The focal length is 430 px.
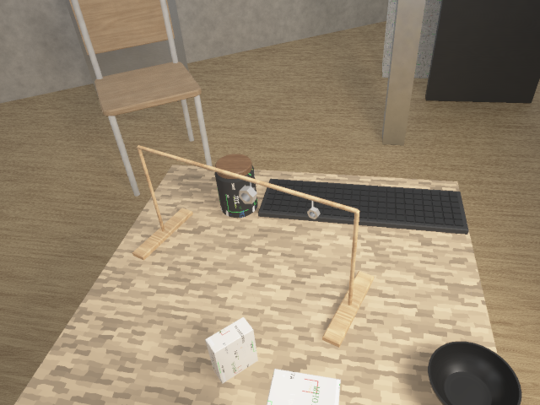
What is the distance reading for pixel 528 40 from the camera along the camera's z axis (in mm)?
2350

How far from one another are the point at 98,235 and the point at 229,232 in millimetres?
1179

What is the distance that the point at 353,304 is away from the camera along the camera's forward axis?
737 millimetres

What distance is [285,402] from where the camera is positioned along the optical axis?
41.1cm

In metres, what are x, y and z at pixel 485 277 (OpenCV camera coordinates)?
(0.787, 0.273, 1.566)

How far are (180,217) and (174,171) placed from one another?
0.21 meters

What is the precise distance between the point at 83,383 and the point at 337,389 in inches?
17.64

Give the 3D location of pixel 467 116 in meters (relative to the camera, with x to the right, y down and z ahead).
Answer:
(1.148, -0.497, 2.487)

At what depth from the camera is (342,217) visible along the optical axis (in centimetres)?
91.1

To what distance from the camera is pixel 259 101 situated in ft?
9.27

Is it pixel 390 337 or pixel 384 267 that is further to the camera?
pixel 384 267

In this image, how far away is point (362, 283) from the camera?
0.77 m

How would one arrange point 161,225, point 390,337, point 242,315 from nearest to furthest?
point 390,337
point 242,315
point 161,225

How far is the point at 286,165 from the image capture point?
2217mm

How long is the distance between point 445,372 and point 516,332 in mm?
935

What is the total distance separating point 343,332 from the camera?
69.4cm

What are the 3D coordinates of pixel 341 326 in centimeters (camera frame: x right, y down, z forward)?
(11.7, 20.4, 70.3)

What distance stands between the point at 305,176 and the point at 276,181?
0.08m

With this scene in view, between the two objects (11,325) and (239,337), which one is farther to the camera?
(11,325)

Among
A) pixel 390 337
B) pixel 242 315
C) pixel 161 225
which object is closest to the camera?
pixel 390 337

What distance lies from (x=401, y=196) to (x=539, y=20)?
6.558 ft

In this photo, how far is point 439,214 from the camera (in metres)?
0.89

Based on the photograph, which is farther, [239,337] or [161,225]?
[161,225]
